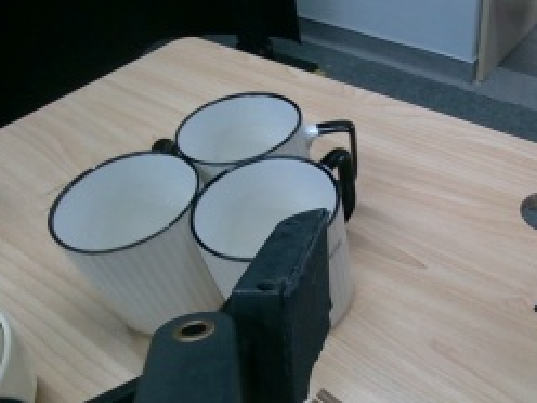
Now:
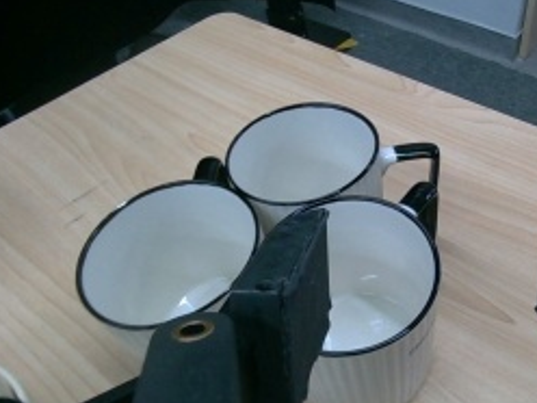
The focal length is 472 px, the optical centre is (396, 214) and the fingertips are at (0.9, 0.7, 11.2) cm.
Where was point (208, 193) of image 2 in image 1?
[158, 160]
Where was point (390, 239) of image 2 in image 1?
[308, 189]
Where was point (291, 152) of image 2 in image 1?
[231, 131]
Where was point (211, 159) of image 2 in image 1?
[164, 140]
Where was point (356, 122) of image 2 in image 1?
[284, 105]
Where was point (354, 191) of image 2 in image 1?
[279, 153]
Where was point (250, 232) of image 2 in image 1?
[191, 186]
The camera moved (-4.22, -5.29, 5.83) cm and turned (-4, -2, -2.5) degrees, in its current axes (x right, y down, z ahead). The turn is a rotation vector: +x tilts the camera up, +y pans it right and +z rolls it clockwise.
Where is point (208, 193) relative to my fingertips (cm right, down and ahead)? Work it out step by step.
In image 1: (158, 160)
Lens distortion: small
Corrected for the turn = (158, 160) rotated by (4, 2, 2.5) degrees = (179, 118)
Parallax in y = 118 - 193 = -75 px
Pixels from centre = 118 - 214 = -96 px
Depth = (focal length × move down - pixels from centre × move ahead) / parallax = (472 × (-5.29) - (-96) × 5.83) / (-75) = (-2496.88 - (-559.68)) / (-75) = -1937.2 / (-75) = 25.8 cm
Right of the camera = (x - centre x) × depth / focal length = (208 - 396) × 25.8 / 472 = -10.3 cm
Down from the camera = (y - centre y) × depth / focal length = (193 - 214) × 25.8 / 472 = -1.1 cm
Offset = (right, down, depth) - fingertips = (-10.3, -1.1, 25.8) - (0.9, 0.7, 11.2) = (-11.2, -1.8, 14.6) cm
Would closing now pinch that exact spot? no
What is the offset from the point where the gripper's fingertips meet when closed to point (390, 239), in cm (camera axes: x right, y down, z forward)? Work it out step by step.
In image 1: (308, 189)
Lens distortion: small
Corrected for the turn = (308, 189) rotated by (4, 2, 2.5) degrees = (326, 153)
Parallax in y = 153 - 239 = -86 px
Pixels from centre = 153 - 214 = -61 px
Depth = (focal length × move down - pixels from centre × move ahead) / parallax = (472 × (-5.29) - (-61) × 5.83) / (-86) = (-2496.88 - (-355.63)) / (-86) = -2141.25 / (-86) = 24.9 cm
Right of the camera = (x - centre x) × depth / focal length = (390 - 396) × 24.9 / 472 = -0.3 cm
Down from the camera = (y - centre y) × depth / focal length = (239 - 214) × 24.9 / 472 = 1.3 cm
Offset = (right, down, depth) - fingertips = (-0.3, 1.3, 24.9) - (0.9, 0.7, 11.2) = (-1.2, 0.6, 13.7) cm
Would closing now pinch that exact spot? no
